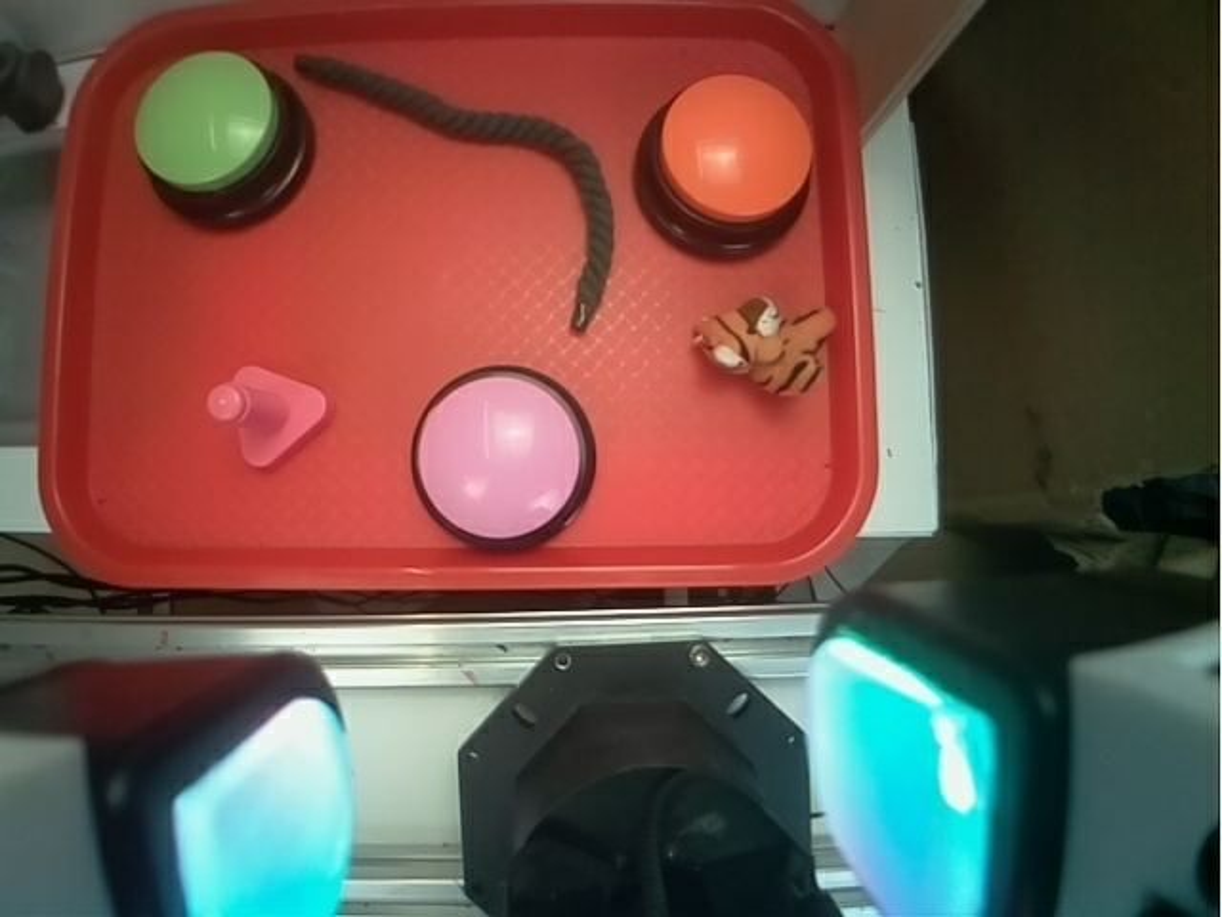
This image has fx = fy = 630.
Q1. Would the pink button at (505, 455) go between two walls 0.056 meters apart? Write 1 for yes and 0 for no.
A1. 0

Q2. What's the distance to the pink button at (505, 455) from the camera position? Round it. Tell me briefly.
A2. 0.27 meters, roughly.

